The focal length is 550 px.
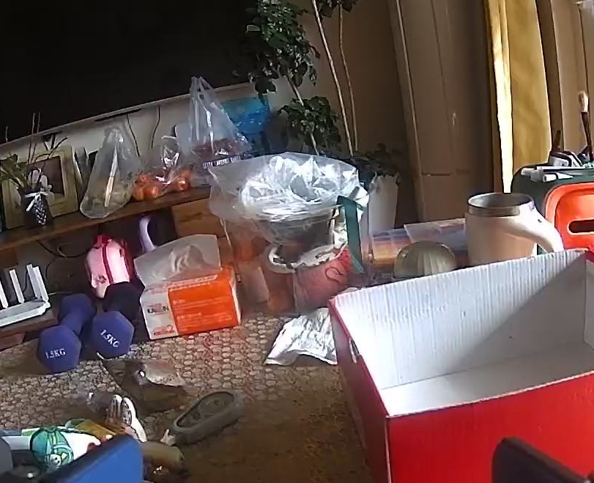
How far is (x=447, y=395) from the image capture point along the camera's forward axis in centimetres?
49.7

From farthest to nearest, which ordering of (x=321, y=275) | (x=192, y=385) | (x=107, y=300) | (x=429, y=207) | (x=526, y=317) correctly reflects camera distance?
1. (x=429, y=207)
2. (x=107, y=300)
3. (x=321, y=275)
4. (x=192, y=385)
5. (x=526, y=317)

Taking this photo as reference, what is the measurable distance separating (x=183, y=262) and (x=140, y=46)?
4.845 ft

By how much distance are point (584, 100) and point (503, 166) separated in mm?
385

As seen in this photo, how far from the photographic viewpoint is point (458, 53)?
178.4 cm

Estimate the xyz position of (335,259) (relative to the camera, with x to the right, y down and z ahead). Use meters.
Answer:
(0.053, 0.024, 0.743)

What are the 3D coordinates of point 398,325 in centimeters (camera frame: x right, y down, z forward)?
(9.8, 8.0, 51.6)

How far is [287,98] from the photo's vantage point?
212.4 cm

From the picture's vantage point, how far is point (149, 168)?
194.4cm

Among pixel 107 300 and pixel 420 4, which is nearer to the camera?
pixel 107 300

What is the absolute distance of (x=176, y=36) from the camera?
1.95m

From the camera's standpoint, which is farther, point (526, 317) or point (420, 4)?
point (420, 4)

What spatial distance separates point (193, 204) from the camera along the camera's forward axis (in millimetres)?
1870

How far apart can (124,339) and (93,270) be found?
1270mm

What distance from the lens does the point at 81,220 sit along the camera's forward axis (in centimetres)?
186.8

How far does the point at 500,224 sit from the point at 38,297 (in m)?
1.89

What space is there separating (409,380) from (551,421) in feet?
0.74

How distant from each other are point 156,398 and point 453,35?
1.67 meters

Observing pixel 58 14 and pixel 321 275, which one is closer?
pixel 321 275

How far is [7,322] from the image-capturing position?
1.89 m

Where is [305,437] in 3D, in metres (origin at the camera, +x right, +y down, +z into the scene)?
(0.007, 0.179, 0.477)

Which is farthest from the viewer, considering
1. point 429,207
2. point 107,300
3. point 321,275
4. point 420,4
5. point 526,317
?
point 429,207

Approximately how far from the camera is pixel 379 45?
6.562 ft
